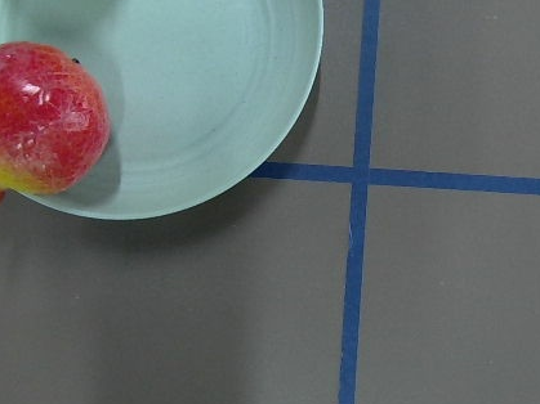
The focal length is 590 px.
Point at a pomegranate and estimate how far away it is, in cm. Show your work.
Location: (28, 110)
Opposite edges: (0, 45), (40, 194)
Span in pixels = √((40 - 0)² + (194 - 45)²) = 154 px
Physical span ≈ 7.8 cm
Depth = focal length × physical span / span in pixels = 590 × 7.8 / 154 = 29.9 cm
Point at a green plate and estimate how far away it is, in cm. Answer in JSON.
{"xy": [195, 27], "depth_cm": 36.9}
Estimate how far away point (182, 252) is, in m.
0.369
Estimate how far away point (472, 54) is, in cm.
37.7
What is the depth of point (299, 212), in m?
0.371
